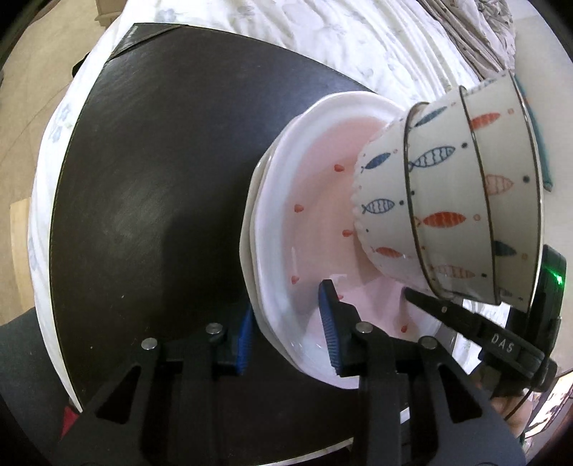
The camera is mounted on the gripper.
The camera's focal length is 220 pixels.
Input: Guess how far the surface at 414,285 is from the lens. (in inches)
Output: 3.4
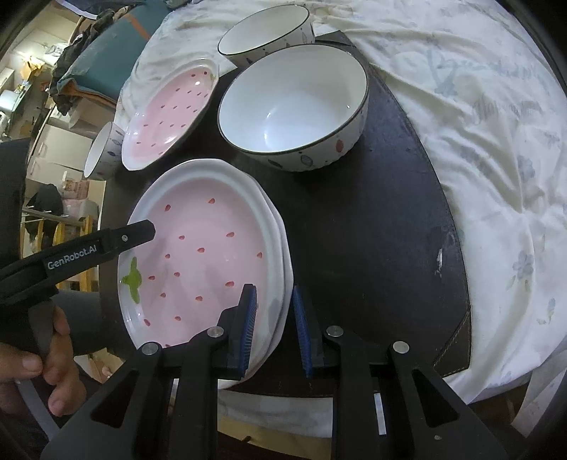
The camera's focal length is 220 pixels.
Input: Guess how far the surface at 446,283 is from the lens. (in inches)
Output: 4.5
